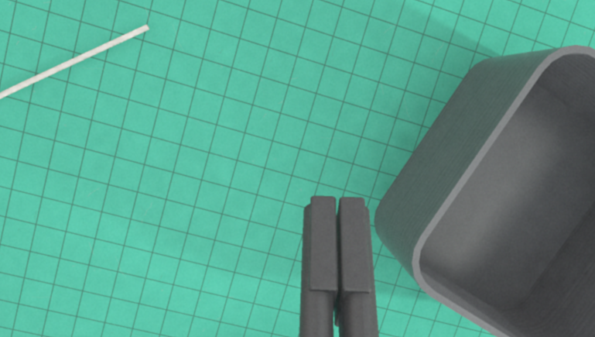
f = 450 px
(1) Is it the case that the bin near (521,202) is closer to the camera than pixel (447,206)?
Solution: nope
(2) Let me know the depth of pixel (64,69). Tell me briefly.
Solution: Depth: 272 millimetres.
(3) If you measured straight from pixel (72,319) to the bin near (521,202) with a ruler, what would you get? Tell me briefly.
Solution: Best guess: 316 millimetres.
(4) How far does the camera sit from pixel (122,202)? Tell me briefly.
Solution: Around 289 millimetres.
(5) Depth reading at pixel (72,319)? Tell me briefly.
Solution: 298 millimetres or so.
